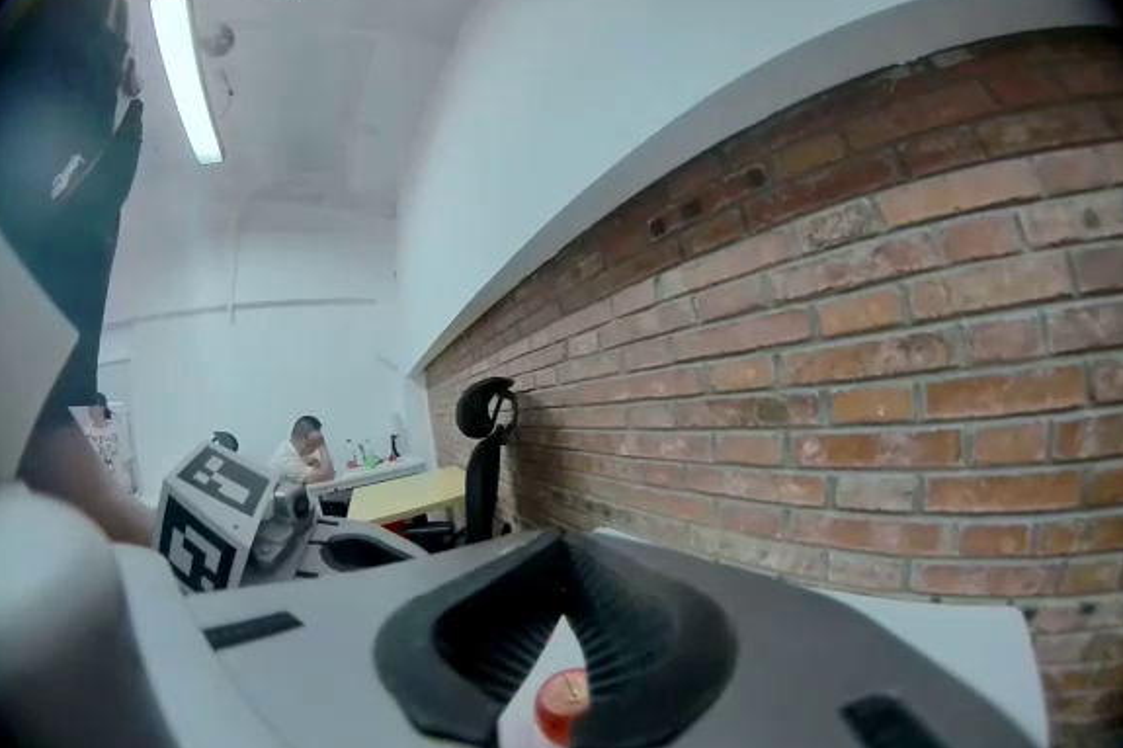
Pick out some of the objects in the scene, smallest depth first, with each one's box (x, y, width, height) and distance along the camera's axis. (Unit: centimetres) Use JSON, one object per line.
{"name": "black office chair", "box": [402, 377, 116, 176], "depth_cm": 71.1}
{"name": "yellow table", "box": [348, 467, 117, 56], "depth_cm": 115.7}

